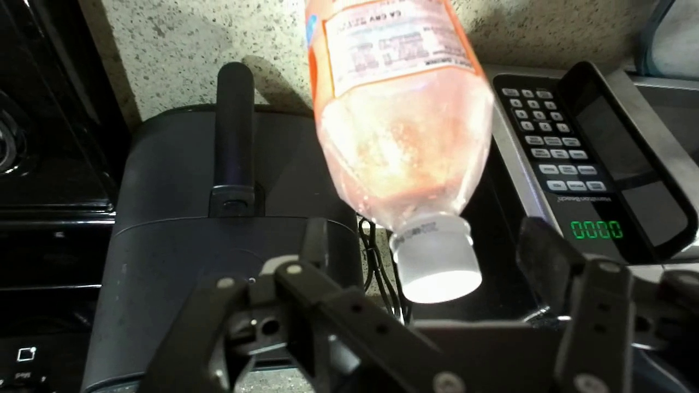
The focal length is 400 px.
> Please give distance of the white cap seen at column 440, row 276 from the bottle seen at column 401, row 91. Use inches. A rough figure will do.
3 inches.
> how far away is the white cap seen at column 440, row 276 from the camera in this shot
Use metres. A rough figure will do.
0.15 metres.
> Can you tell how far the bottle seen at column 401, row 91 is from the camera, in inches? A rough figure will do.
6 inches.
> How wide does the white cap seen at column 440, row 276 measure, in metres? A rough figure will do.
0.03 metres.
